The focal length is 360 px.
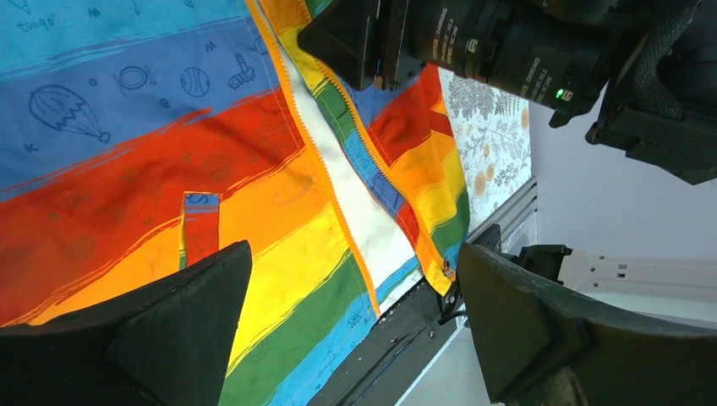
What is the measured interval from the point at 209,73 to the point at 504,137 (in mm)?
521

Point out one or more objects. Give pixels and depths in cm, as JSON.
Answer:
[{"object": "panel", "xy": [169, 169], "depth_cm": 22.8}]

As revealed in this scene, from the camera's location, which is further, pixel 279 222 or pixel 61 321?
pixel 279 222

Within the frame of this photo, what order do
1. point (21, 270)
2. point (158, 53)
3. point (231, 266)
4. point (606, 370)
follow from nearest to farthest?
1. point (606, 370)
2. point (231, 266)
3. point (21, 270)
4. point (158, 53)

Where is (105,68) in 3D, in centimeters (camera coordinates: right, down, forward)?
(-14.1, -7.7, 19.9)

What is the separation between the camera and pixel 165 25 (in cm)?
21.9

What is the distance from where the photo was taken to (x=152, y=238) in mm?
224

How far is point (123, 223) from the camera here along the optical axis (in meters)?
0.211

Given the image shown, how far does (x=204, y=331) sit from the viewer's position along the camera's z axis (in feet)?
0.343

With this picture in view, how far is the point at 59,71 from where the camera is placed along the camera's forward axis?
18.5 centimetres

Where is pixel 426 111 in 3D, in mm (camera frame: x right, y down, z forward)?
(71, -103, 393)

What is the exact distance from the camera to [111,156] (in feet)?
0.670

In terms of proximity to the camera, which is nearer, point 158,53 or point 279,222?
point 158,53

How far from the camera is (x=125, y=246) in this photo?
21.3 cm

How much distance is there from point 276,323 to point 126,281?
0.404 ft

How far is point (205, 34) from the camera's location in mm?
236

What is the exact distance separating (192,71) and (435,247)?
338 millimetres

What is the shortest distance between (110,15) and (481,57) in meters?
0.209
